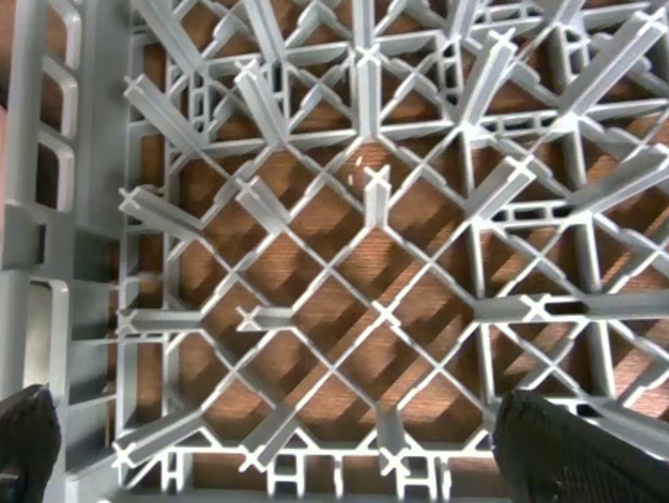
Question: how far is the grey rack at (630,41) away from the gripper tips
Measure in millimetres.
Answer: 200mm

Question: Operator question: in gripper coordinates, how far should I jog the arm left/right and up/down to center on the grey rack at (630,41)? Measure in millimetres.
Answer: 138mm right; 65mm up

